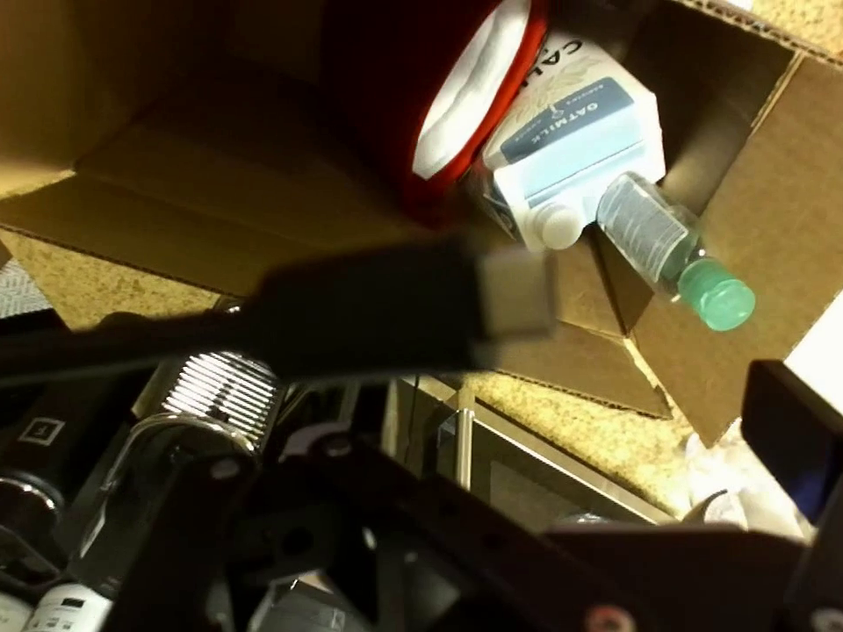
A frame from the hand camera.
Operator: Using the camera axes x right, y down, z forward, what are the x, y, z coordinates of the bottle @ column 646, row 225 in m?
Robot: 0.097, -0.046, 0.318
